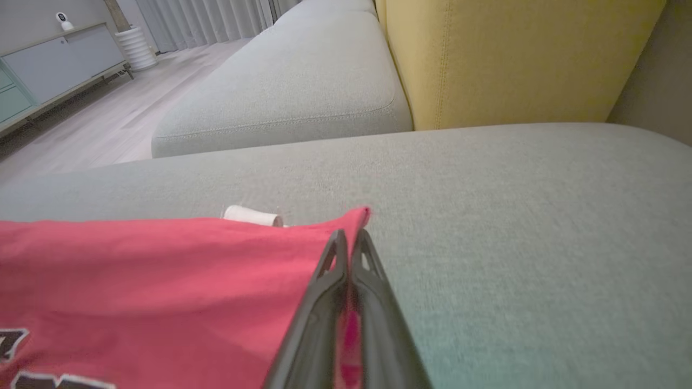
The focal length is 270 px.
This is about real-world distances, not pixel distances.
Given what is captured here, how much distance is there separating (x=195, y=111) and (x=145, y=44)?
10.599 ft

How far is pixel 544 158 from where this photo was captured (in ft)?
0.863

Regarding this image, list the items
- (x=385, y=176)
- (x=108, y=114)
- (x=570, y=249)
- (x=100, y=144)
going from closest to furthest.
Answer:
1. (x=570, y=249)
2. (x=385, y=176)
3. (x=100, y=144)
4. (x=108, y=114)

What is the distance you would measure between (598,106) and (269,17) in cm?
365.7

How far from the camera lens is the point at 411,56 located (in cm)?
50.6

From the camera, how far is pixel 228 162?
342 millimetres

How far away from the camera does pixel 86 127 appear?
1.701m

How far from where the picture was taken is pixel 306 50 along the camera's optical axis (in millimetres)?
734

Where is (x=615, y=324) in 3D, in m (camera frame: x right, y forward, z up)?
(0.154, 0.144, -0.062)

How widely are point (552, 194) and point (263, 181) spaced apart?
27.2cm

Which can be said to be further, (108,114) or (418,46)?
(108,114)

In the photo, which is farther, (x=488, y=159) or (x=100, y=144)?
(x=100, y=144)

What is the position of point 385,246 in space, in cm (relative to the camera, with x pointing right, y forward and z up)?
(3.0, 19.9, -2.2)

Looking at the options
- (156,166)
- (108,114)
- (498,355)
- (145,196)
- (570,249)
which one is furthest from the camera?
(108,114)

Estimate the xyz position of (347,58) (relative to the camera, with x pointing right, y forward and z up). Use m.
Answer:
(0.003, 0.656, 0.394)

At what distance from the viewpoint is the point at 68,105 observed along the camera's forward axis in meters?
2.205

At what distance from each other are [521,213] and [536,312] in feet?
0.278

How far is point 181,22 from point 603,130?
4290 millimetres

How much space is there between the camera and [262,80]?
1.942 ft

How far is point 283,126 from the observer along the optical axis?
0.510m

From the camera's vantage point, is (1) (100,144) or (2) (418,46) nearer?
(2) (418,46)

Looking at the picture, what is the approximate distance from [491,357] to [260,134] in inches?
20.03

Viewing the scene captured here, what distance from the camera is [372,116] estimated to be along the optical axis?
0.502 metres
